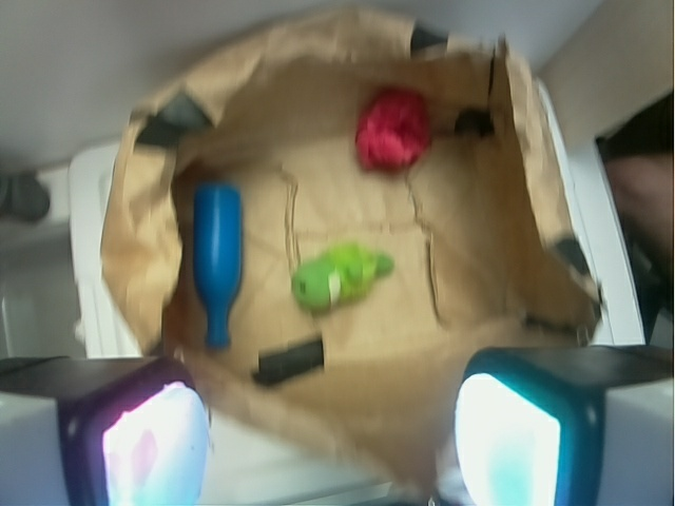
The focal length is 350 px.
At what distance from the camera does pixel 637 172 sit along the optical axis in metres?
0.461

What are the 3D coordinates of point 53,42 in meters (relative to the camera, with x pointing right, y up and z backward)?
(-0.154, 0.124, -0.180)

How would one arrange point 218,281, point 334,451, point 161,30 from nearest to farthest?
point 334,451 < point 161,30 < point 218,281

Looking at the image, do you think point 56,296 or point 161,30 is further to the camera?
point 56,296

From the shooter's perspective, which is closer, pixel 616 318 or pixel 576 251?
pixel 576 251

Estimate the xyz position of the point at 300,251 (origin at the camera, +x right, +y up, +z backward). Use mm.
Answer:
(-16, 5, -271)

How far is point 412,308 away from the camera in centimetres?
26.9

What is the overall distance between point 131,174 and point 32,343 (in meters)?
0.215

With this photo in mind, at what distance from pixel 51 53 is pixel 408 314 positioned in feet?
0.962

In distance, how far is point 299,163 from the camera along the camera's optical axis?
28.0 centimetres

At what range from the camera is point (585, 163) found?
11.49 inches

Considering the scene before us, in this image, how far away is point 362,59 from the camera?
0.683 feet

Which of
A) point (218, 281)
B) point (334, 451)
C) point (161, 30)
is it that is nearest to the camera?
point (334, 451)

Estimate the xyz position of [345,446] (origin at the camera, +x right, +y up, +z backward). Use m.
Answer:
(0.010, -0.076, -0.137)

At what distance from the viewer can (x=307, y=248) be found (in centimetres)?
27.2

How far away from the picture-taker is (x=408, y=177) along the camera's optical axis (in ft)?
0.923

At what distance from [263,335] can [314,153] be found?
0.150m

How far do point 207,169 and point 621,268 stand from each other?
0.361 meters

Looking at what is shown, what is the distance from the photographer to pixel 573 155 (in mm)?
292

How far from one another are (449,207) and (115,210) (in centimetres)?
23.4

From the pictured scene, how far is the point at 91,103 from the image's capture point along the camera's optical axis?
23.4cm

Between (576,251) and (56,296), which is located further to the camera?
(56,296)

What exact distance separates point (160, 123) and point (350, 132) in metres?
0.157
